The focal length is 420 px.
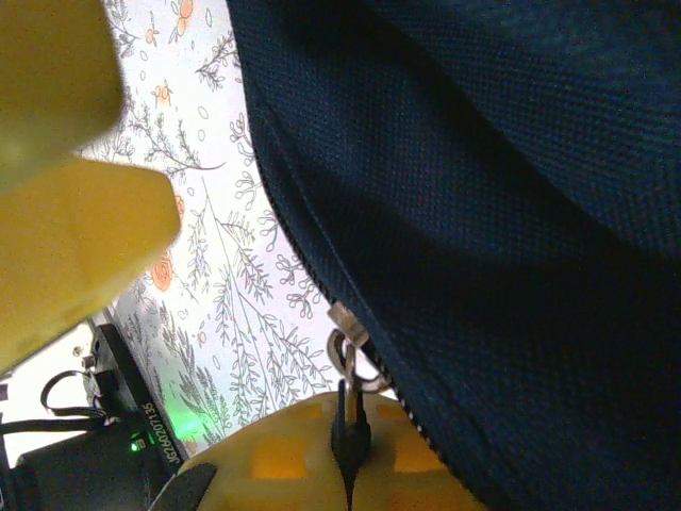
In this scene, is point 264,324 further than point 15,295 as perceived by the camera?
Yes

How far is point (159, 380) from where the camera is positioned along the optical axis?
0.858 feet

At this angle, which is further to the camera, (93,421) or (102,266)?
(93,421)

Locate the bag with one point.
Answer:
(511,192)

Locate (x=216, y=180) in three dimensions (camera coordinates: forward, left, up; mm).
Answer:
(207, 63, 37)

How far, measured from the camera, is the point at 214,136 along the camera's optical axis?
8.12 inches

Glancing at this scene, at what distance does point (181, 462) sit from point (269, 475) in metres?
0.225

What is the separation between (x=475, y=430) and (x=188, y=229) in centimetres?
19.8

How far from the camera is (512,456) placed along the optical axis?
6.1 centimetres

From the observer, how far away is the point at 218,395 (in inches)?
8.57

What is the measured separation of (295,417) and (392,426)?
0.018 m

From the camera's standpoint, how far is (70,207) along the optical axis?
79 millimetres

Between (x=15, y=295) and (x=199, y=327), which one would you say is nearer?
(x=15, y=295)

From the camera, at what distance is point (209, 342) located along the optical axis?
0.220 metres

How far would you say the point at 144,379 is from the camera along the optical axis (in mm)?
276

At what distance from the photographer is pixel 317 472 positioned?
0.061 metres

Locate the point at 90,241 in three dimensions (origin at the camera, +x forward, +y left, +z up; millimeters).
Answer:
(80, 49, 3)

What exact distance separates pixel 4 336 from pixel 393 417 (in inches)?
2.78
